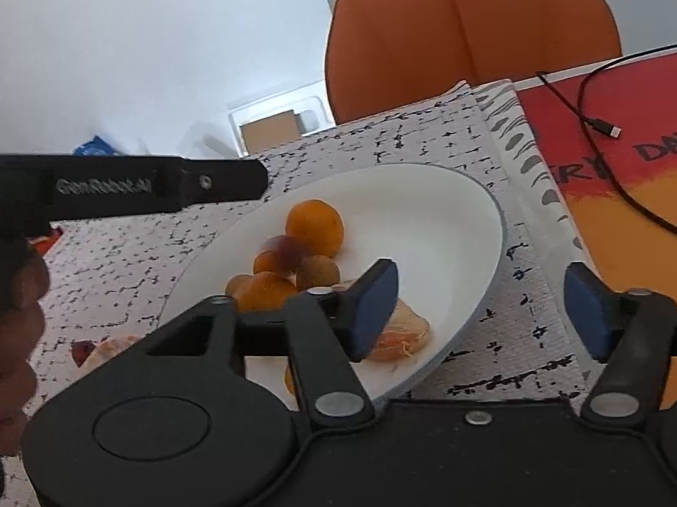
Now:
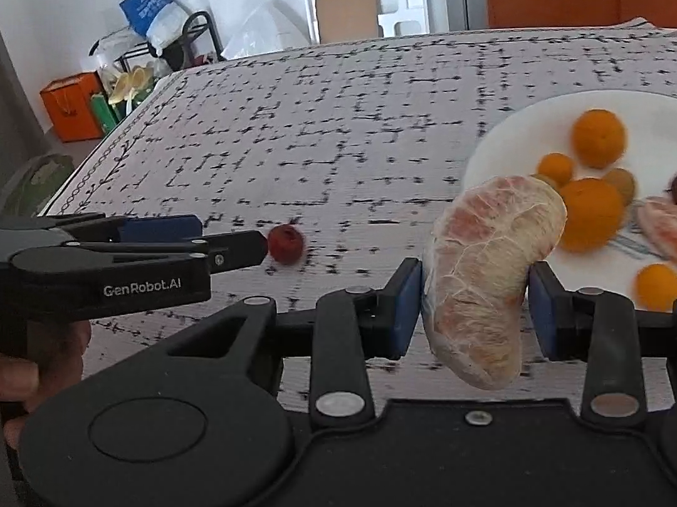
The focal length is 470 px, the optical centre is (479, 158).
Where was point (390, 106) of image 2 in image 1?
[194, 230]
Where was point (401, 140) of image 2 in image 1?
[186, 260]
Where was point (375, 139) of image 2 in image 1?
[171, 262]
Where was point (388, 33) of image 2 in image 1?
hidden
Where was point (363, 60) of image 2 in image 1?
hidden
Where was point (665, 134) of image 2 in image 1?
[390, 207]
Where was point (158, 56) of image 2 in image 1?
hidden
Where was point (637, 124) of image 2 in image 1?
[363, 202]
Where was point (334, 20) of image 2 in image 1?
[262, 147]
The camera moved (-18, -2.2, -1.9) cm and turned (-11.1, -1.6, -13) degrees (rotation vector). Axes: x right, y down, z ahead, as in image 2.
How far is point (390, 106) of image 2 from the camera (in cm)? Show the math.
Match in image 1: (194, 230)
Lens distortion: too large to triangulate
Depth by eye ~ 40.7 cm
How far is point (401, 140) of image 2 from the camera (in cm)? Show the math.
Match in image 1: (186, 260)
Lens distortion: too large to triangulate
Depth by eye ~ 35.9 cm
